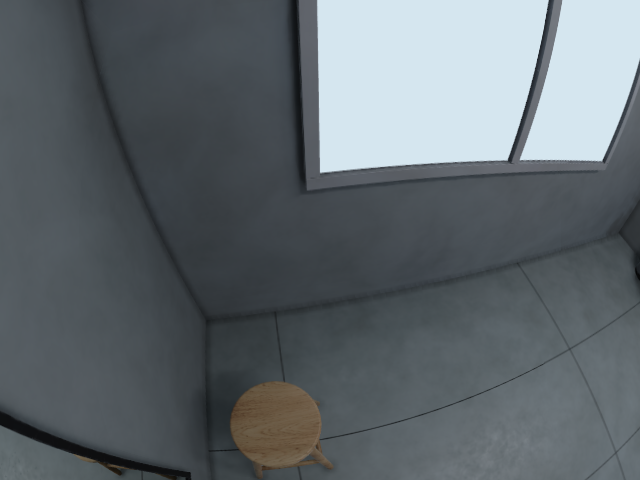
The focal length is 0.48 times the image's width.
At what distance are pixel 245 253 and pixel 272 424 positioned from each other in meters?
0.707

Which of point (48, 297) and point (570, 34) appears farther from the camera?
point (570, 34)

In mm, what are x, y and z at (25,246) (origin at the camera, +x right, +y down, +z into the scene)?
(-548, 12, 384)

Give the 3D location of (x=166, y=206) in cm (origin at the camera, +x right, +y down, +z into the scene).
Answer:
(-56.6, -12.3, 103.1)

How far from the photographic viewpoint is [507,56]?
81.1 centimetres

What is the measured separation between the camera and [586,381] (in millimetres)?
1175

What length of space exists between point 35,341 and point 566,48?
6.023 feet

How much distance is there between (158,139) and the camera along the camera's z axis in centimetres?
84.7

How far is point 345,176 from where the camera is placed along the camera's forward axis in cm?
105.0

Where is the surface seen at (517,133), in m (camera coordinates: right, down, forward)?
(0.830, -0.448, 1.053)

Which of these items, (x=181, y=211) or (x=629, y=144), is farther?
(x=629, y=144)

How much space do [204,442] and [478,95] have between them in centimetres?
178.1

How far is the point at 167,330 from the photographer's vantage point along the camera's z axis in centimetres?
103.6

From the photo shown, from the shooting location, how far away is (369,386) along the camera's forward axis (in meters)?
1.329

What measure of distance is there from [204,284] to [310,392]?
713 millimetres

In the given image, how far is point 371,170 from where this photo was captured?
3.491 ft

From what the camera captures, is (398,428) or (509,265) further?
(509,265)

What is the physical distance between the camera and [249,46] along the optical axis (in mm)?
716

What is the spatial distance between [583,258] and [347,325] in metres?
2.017

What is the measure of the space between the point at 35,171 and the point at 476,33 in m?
1.250

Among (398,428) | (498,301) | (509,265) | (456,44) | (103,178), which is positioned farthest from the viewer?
(509,265)

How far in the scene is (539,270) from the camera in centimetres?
177.6

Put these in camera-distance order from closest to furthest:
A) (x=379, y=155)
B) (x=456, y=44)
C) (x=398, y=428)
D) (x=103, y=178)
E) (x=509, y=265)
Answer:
(x=103, y=178) < (x=456, y=44) < (x=379, y=155) < (x=398, y=428) < (x=509, y=265)
